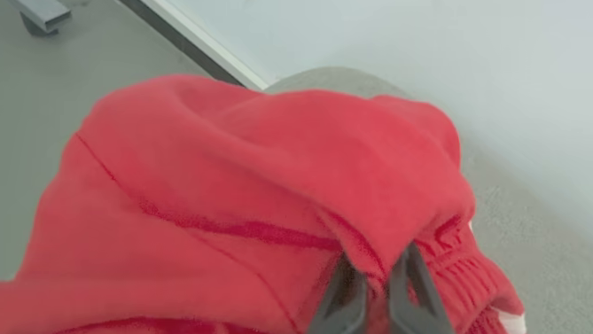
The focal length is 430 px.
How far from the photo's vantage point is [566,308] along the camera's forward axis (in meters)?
0.294

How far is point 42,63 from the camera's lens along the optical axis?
2.316 feet

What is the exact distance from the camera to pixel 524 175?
1.534ft

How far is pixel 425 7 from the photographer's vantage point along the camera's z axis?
17.20 inches

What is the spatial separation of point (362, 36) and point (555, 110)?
0.714 feet

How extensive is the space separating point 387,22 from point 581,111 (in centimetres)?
21.7

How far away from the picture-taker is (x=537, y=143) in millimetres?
439

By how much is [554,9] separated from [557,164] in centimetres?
16.2

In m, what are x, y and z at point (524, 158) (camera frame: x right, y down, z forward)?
(0.256, -0.013, 0.458)

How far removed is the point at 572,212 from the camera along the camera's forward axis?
0.456 meters

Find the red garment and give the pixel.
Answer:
[205,239]

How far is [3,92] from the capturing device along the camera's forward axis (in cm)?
65.8

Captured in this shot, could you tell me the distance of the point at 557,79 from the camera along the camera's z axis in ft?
1.303

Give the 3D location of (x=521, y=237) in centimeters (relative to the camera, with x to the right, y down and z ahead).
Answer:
(18.8, 5.7, 33.2)
